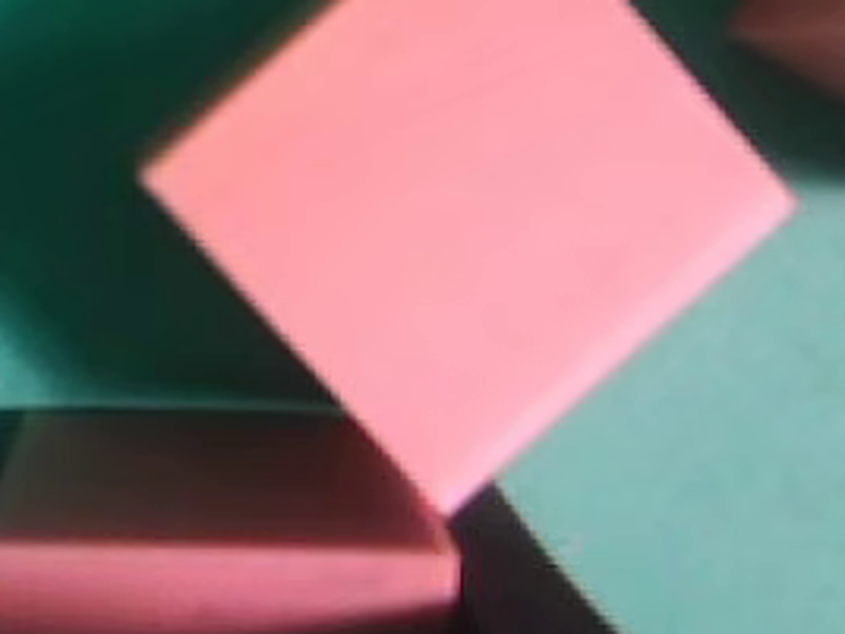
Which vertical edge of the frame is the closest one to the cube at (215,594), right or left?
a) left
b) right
a) left

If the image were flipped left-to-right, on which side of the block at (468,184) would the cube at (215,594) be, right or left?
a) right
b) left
a) right

